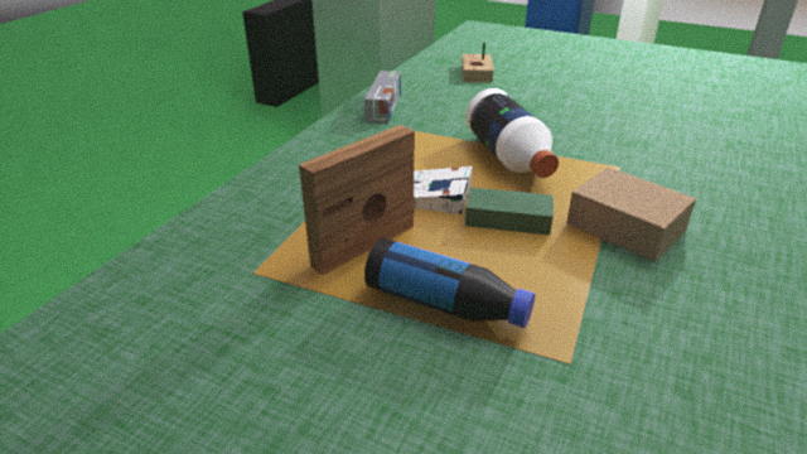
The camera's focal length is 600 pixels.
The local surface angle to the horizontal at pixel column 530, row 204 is 0°.
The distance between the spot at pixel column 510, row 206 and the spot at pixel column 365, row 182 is 16.4 cm.
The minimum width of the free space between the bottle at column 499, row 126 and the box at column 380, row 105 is 11.5 cm.
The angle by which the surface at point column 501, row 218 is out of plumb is 0°.
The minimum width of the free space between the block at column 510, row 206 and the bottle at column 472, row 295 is 10.1 cm.
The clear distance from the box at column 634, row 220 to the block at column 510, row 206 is 1.7 cm.
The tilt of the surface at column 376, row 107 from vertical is 0°.
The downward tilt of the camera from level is 34°.
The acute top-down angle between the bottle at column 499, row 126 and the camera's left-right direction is 72°.
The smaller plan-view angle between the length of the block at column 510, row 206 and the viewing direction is 78°.
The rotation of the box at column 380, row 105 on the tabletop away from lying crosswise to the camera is 81°.
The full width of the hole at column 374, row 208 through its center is 3.1 cm.
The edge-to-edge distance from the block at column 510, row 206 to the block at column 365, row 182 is 5.4 cm.
